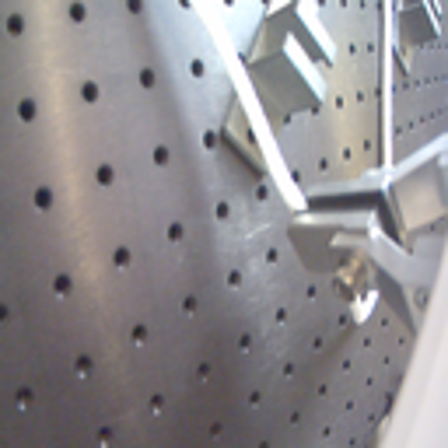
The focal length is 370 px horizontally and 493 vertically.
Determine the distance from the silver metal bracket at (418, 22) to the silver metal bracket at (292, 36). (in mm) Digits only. 160
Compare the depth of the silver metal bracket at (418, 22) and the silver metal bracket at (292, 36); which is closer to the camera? silver metal bracket at (292, 36)
